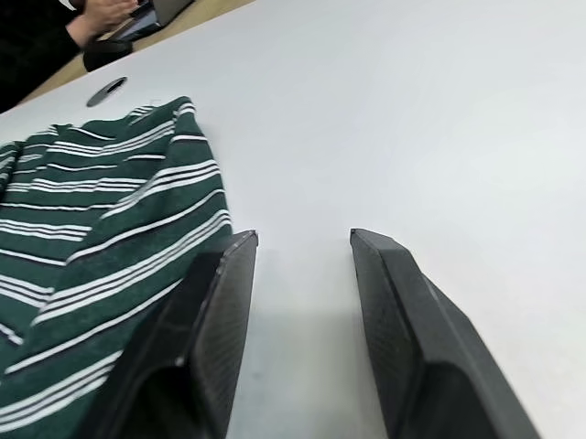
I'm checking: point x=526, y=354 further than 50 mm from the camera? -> yes
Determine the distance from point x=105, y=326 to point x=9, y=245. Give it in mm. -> Approximately 143 mm.
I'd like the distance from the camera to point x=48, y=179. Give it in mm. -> Point x=48, y=179 sits about 221 mm away.
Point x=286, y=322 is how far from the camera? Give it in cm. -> About 9.7 cm from the camera.
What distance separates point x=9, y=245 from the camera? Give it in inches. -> Around 7.2 in.
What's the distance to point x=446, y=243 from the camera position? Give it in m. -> I'd estimate 0.099 m.
